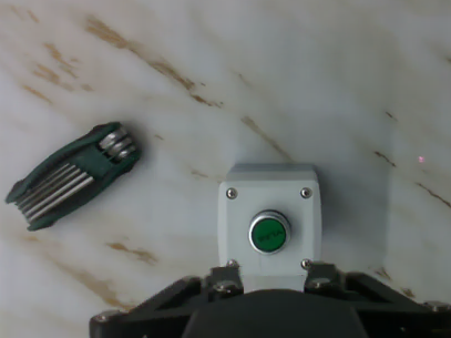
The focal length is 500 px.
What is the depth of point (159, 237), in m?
0.417
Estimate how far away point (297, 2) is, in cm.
39.2
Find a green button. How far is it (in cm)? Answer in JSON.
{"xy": [268, 234], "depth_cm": 33.2}
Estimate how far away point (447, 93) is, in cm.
39.9
